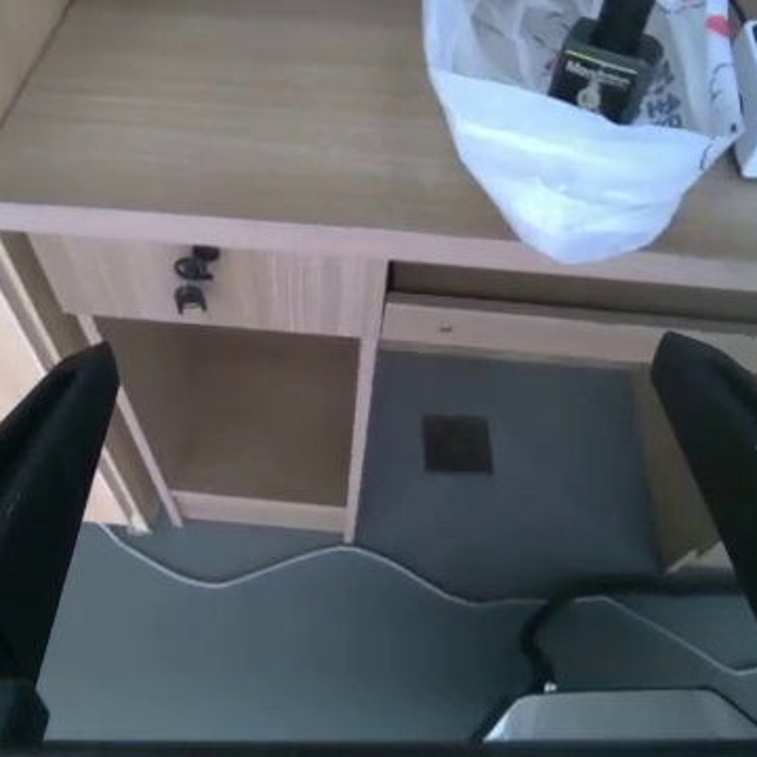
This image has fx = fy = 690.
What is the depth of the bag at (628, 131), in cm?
47.3
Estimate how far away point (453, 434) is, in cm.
123.7
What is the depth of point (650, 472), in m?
1.18
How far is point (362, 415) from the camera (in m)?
0.78
